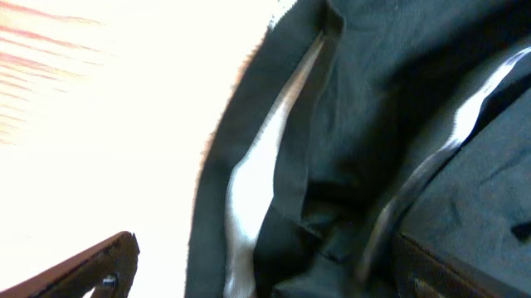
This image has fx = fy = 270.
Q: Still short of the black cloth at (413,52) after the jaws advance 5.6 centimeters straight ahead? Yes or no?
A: Yes.
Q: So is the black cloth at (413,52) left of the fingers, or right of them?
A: Right.
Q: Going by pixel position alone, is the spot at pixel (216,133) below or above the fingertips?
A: Above.
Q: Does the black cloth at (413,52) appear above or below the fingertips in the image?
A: Above.
